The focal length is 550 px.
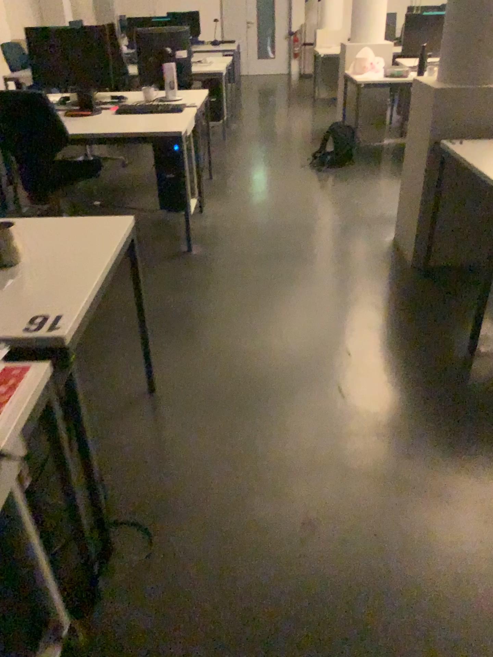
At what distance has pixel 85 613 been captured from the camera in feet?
4.65

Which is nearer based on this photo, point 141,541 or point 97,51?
point 141,541

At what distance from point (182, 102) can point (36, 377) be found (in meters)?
3.13

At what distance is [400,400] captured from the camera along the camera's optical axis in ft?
7.02

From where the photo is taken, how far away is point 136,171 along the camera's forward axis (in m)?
4.97

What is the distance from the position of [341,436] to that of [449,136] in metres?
1.77

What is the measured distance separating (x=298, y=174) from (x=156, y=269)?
84.7 inches

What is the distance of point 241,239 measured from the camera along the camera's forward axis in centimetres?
365

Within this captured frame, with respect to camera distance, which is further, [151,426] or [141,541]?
[151,426]

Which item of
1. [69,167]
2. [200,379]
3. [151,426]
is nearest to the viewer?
[151,426]

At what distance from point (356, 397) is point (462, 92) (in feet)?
5.51

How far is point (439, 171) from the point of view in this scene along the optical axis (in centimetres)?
297

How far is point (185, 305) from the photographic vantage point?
2848 mm

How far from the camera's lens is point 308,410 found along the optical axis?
2102 millimetres

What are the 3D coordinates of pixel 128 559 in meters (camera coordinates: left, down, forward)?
(0.33, 0.67, 1.54)

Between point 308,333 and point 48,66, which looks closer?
point 308,333

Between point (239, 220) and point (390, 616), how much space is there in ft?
9.77

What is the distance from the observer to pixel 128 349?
2506mm

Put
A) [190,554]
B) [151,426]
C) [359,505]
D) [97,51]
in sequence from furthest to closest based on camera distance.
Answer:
[97,51] → [151,426] → [359,505] → [190,554]

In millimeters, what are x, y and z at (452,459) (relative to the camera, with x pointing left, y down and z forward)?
(-697, 466, 1851)

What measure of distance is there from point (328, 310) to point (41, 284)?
1647 mm

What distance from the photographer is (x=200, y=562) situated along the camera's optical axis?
153 cm

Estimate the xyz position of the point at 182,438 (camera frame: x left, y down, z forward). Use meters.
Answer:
(0.23, 0.42, 1.97)
